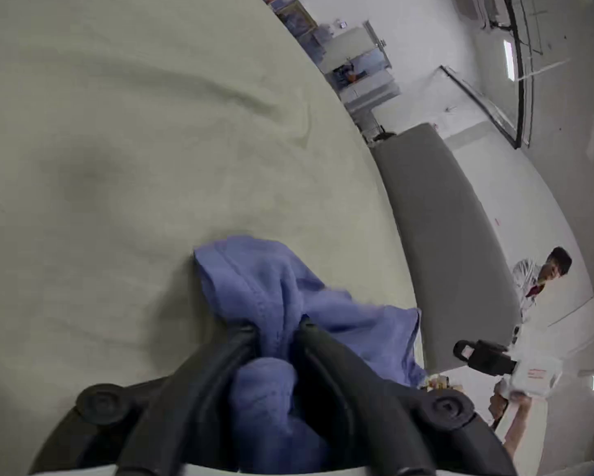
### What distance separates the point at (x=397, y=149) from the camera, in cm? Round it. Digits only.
140

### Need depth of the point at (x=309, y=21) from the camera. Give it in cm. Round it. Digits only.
417

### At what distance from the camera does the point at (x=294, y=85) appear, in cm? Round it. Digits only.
44

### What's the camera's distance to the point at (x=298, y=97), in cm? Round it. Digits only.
43

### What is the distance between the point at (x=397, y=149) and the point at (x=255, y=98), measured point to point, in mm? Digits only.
1423

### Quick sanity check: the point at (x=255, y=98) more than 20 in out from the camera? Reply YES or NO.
NO

